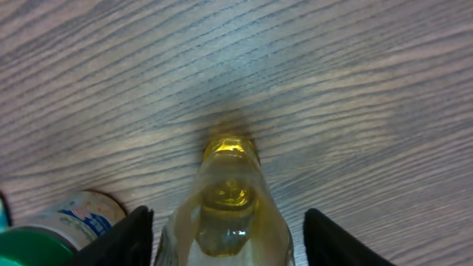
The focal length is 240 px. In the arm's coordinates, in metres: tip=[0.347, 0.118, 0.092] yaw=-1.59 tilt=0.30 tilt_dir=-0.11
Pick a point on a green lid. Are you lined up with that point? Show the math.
Green lid: pixel (30, 247)
Spot straight below the gripper: (231, 159)
Error right in the image ≈ -0.104 m
Error up in the image ≈ -0.029 m
Image right, in the arm's axes = (cos(yaw), sin(yaw)) = (cos(-1.59), sin(-1.59)) = (-0.019, -1.000)
Image up, in the arm's axes = (-sin(yaw), cos(yaw)) = (1.000, -0.019)
Move = error right × image right + error up × image up = -0.104 × (-0.019, -1.000) + (-0.029) × (1.000, -0.019) = (-0.027, 0.105) m
New position = tip + move = (0.347, 0.118) + (-0.027, 0.105) = (0.320, 0.223) m
Distance to move = √((-0.027)² + 0.105²) = 0.108 m
Lined up (within 0.02 m)? 0.108 ≥ 0.02, so no
